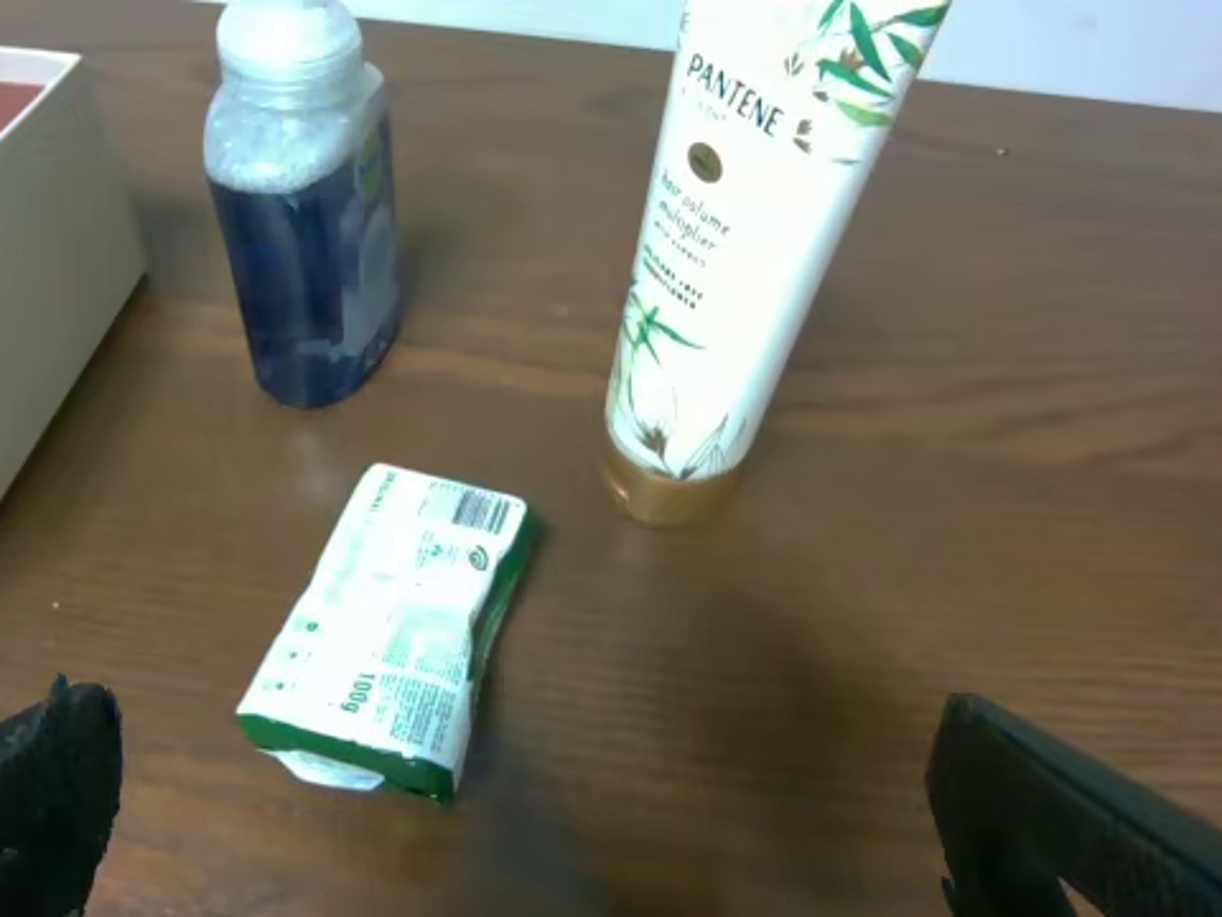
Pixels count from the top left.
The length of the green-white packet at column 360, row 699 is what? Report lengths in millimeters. about 88 mm
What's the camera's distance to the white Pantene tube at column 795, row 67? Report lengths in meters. about 0.165 m
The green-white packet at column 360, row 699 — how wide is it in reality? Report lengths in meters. about 0.051 m
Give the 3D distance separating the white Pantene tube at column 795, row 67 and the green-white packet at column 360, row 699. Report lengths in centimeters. about 16.8 cm
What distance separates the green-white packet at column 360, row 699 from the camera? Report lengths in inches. about 7.8 in
